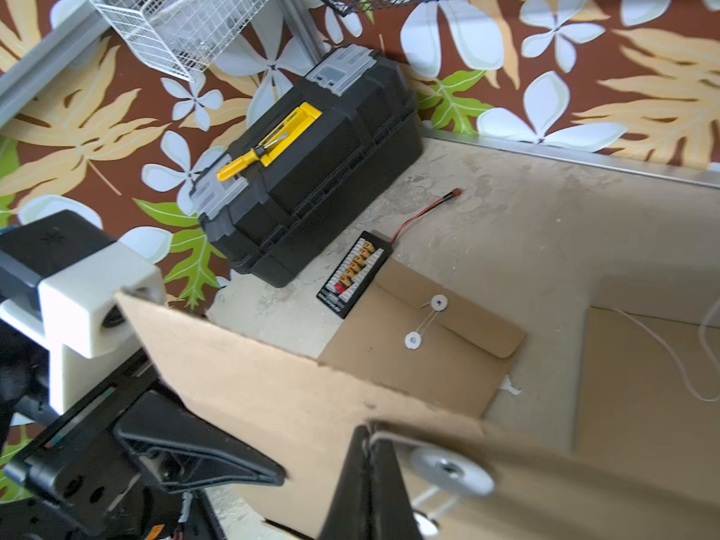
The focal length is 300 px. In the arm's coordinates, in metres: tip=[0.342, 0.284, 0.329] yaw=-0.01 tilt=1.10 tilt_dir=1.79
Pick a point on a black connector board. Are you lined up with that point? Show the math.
Black connector board: pixel (340, 293)
Going straight down, the gripper lands at: (480, 474)
Error right in the picture ≈ -0.178 m
Error up in the picture ≈ 0.238 m
Picture right, in the arm's axes = (cos(yaw), sin(yaw)) = (cos(-0.01), sin(-0.01)) = (1.000, -0.010)
Picture up, in the arm's axes = (-sin(yaw), cos(yaw)) = (0.010, 1.000)
Move = error right · picture right + error up · picture up = -0.178 · (1.000, -0.010) + 0.238 · (0.010, 1.000) = (-0.176, 0.240) m
New position = tip + move = (0.342, 0.284) + (-0.176, 0.240) = (0.166, 0.524) m
Length of the move = √((-0.176)² + 0.240²) = 0.298 m
Lined up (within 0.02 m)? 0.298 ≥ 0.02, so no
